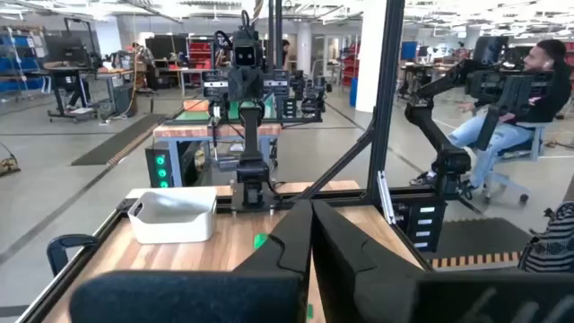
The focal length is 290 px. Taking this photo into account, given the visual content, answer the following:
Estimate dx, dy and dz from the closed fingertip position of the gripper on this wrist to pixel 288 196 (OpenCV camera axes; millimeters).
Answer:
(-11, 82, 783)

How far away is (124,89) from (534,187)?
591.9 centimetres

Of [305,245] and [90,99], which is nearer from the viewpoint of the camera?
[305,245]

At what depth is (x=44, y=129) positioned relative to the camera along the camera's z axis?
183.64 inches

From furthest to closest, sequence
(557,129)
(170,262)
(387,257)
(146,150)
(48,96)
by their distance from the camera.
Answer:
1. (48,96)
2. (557,129)
3. (146,150)
4. (170,262)
5. (387,257)

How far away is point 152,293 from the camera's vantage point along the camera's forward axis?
0.036 meters

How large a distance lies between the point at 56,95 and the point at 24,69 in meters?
0.578

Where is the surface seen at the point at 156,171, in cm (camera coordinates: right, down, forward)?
(-111.7, 6.6, 244.8)

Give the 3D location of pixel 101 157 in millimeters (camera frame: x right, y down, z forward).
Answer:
(-2310, -80, 3563)

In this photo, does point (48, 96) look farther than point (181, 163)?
Yes

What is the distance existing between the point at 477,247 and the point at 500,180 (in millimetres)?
1203

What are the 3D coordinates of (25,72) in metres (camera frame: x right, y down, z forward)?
(-4.305, -1.500, 4.707)

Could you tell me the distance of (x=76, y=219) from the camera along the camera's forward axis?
2322 millimetres

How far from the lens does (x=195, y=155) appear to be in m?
2.784

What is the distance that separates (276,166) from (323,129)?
168.9 centimetres

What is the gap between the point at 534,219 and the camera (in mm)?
2418

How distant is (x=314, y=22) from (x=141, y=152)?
11.337ft

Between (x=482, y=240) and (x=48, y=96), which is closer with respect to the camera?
(x=482, y=240)

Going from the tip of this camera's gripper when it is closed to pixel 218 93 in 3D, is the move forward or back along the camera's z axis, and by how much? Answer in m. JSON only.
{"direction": "forward", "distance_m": 0.492}

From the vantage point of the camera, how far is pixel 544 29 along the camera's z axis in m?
4.248

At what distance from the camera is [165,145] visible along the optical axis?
2.316 metres

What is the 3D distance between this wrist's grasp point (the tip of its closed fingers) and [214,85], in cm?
53.8

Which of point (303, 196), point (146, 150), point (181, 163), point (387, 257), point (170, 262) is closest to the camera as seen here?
point (387, 257)

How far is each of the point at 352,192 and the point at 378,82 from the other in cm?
34.4

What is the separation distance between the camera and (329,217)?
89 millimetres

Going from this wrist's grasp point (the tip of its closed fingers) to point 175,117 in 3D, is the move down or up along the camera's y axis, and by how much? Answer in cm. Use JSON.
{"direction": "up", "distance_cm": 34.2}

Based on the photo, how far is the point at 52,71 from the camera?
4.574 m
